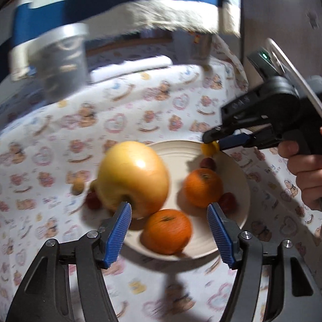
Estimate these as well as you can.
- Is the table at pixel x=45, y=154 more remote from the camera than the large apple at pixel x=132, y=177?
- Yes.
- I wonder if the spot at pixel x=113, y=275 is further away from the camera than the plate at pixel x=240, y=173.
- No.
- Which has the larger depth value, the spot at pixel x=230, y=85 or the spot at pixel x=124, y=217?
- The spot at pixel x=230, y=85.
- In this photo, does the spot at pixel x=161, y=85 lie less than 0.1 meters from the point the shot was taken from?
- No.
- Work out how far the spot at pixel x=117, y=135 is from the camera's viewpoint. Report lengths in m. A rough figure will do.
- 0.25 meters.
